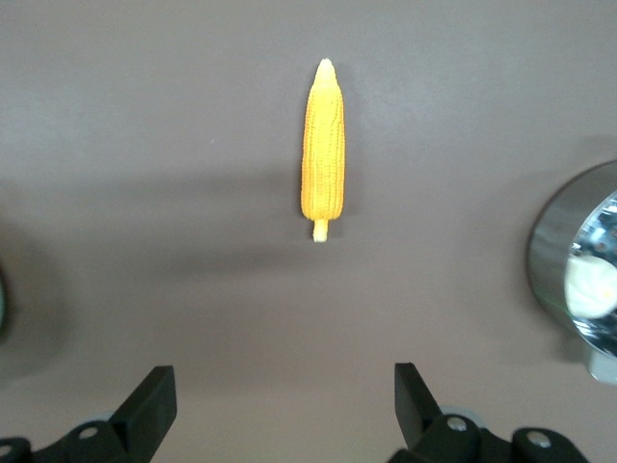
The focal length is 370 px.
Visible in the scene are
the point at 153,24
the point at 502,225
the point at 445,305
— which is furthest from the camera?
the point at 445,305

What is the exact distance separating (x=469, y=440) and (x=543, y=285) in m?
0.440

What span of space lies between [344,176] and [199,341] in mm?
309

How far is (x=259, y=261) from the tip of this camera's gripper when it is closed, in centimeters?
33.7

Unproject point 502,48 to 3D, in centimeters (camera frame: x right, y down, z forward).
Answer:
(21.7, -20.9, 41.8)

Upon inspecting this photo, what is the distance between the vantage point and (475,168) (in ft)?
1.492

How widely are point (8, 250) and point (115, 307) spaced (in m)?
0.159

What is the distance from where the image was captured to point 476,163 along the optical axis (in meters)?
0.453

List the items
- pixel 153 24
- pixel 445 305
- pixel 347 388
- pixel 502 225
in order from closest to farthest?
1. pixel 153 24
2. pixel 502 225
3. pixel 445 305
4. pixel 347 388

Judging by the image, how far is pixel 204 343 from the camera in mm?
530

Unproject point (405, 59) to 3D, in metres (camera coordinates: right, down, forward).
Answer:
(0.108, -0.199, 0.425)

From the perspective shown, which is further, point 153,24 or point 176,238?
point 176,238

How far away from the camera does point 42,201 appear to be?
0.480 m

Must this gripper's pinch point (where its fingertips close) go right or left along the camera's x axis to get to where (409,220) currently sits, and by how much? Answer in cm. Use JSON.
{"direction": "right", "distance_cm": 13.6}

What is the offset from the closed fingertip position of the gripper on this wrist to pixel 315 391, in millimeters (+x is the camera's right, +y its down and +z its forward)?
(18, 172, 382)

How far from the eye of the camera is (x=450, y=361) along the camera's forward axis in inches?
20.75

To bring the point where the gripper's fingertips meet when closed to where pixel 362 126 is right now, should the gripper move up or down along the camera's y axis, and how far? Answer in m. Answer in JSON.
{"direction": "up", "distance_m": 0.187}

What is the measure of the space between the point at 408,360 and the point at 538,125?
0.347m

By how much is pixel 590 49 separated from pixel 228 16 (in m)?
0.410

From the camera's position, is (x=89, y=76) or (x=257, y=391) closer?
(x=89, y=76)

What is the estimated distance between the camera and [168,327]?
52.5 cm

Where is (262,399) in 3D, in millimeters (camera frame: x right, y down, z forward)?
(-72, 248, 553)

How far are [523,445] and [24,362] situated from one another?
0.672m

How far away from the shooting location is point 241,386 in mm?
547

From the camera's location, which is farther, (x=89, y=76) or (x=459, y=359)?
(x=459, y=359)

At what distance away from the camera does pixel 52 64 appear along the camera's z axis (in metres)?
0.436

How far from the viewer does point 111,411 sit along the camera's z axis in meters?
0.564
